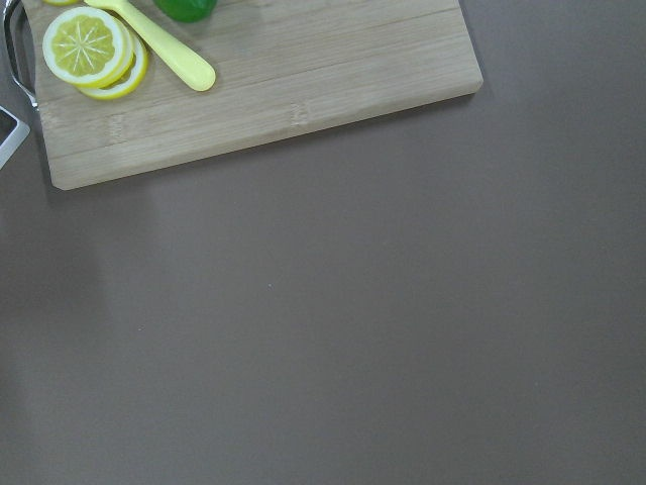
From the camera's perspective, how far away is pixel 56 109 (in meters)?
0.346

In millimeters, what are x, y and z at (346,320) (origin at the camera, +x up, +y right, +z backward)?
(-56, 17, -347)

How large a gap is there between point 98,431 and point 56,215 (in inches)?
6.32

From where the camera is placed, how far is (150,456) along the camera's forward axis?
1.086 feet

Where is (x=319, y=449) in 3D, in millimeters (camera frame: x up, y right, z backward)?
(-145, -3, -335)

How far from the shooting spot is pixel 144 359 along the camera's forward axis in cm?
33.9

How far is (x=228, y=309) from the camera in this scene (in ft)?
1.133

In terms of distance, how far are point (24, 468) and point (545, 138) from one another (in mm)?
455

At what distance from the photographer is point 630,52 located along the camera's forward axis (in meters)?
0.380

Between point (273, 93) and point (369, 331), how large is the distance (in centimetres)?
19.2

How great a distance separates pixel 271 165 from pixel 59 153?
154 millimetres

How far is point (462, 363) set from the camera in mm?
346

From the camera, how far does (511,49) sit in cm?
37.8

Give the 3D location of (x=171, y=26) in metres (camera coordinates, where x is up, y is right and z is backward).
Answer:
(0.165, -0.115, -0.355)

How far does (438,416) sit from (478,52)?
285 millimetres

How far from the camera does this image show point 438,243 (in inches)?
14.03

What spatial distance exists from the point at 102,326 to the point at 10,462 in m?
0.112

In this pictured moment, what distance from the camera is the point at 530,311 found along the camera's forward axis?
1.154 feet
